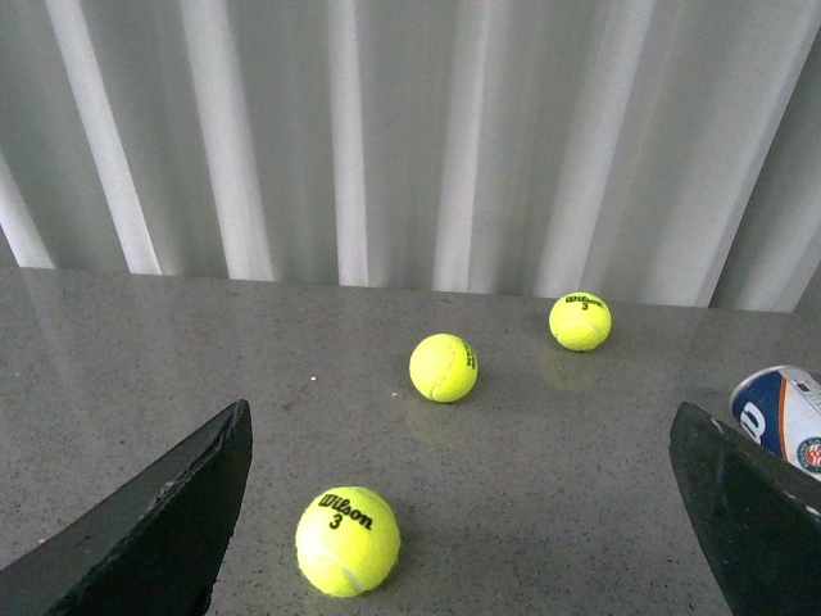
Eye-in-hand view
Moving straight along its axis, the tool tip reaches the level of the can at pixel (776,403) after 25.2 cm.
Measured sideways from the fingers, the position of the can at pixel (776,403) is 29.8 cm right.
